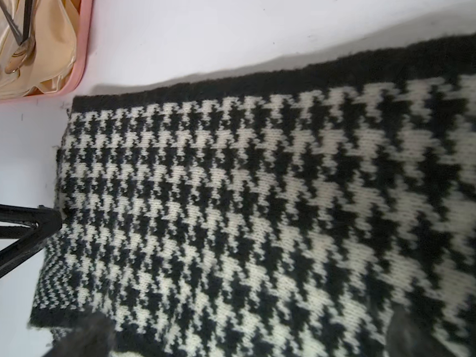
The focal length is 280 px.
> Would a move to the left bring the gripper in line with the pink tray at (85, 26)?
Yes
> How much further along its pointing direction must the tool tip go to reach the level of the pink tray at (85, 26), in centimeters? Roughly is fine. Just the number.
26
